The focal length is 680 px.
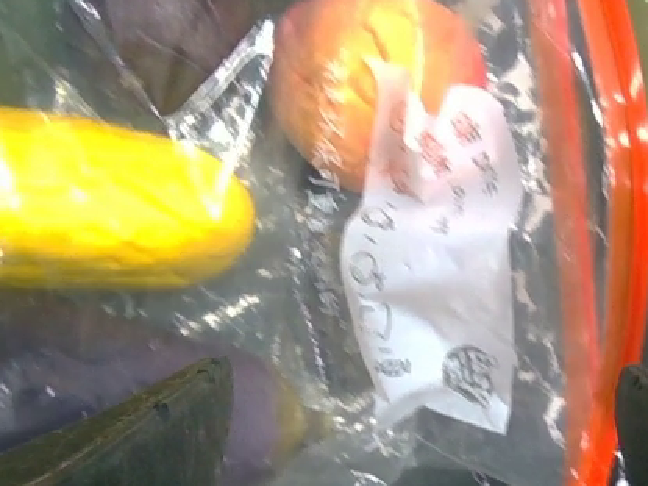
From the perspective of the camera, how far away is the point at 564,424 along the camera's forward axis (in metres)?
0.202

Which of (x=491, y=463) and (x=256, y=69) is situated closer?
(x=256, y=69)

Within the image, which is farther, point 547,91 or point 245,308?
point 245,308

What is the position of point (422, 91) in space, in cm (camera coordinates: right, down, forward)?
(2.6, -4.0, 18.0)

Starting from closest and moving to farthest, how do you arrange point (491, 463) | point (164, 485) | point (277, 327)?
point (164, 485) < point (491, 463) < point (277, 327)

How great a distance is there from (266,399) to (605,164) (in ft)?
0.367

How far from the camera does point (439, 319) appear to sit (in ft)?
0.654

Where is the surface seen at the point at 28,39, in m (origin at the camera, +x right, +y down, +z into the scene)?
(-0.064, -0.045, 0.166)

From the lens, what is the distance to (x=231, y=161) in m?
0.201

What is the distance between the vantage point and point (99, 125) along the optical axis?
0.593 ft

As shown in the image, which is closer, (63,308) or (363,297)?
(63,308)

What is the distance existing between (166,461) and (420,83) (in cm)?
11.4

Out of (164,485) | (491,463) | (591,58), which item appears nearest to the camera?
(164,485)

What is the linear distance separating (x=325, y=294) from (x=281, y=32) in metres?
0.079

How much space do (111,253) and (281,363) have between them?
7.7 cm

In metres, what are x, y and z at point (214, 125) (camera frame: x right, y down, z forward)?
(-0.029, -0.032, 0.196)

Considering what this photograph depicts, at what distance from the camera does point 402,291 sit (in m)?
0.194

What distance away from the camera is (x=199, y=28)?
7.19 inches

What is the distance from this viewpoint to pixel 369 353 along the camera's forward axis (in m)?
0.202

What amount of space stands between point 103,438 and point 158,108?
10.5cm

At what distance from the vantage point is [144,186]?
0.611 ft

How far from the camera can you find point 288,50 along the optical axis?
19.7cm
